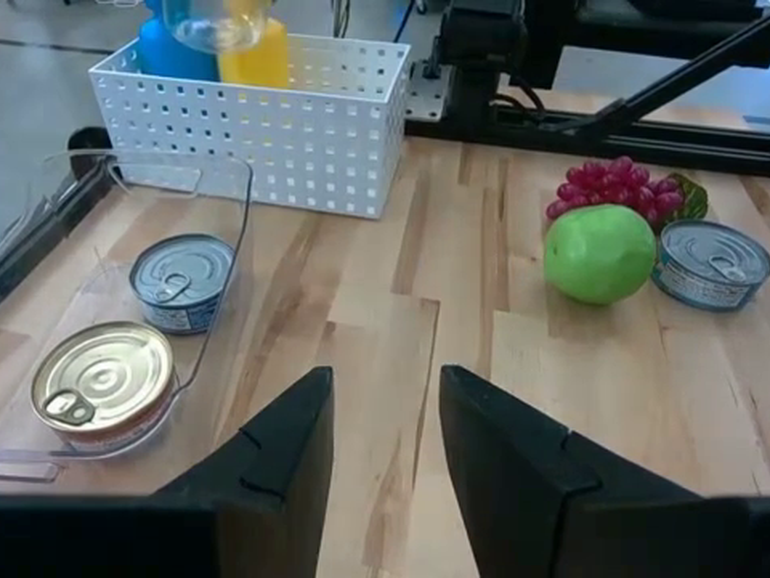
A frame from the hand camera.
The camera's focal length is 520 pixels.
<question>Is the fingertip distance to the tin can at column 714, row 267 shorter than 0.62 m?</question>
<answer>Yes.</answer>
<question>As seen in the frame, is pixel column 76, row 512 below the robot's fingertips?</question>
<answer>Yes.</answer>
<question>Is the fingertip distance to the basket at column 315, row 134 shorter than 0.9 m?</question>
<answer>Yes.</answer>
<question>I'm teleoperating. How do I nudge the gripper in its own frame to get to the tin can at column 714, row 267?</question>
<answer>Right 0.296 m, down 0.069 m, forward 0.312 m.</answer>
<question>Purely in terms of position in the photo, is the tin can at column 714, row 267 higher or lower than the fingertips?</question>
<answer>Higher.</answer>
